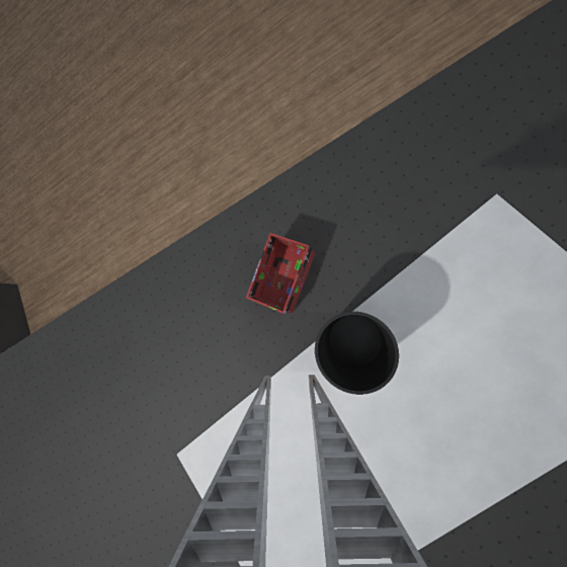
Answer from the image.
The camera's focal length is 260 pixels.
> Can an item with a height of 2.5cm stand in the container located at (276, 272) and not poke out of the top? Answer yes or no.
yes
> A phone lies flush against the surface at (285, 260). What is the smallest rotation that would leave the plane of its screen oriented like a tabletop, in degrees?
0°
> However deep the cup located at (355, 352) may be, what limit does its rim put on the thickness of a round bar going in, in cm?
8.0cm
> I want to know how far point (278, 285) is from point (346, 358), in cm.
15.2cm
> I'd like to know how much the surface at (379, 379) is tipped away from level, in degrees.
88°
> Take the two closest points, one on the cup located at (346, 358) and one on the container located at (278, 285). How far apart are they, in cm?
5.9cm
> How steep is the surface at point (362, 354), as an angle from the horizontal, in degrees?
0°
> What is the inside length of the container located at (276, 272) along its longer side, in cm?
9.5cm
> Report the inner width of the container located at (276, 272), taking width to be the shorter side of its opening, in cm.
5.6cm
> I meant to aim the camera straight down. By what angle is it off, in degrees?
16°
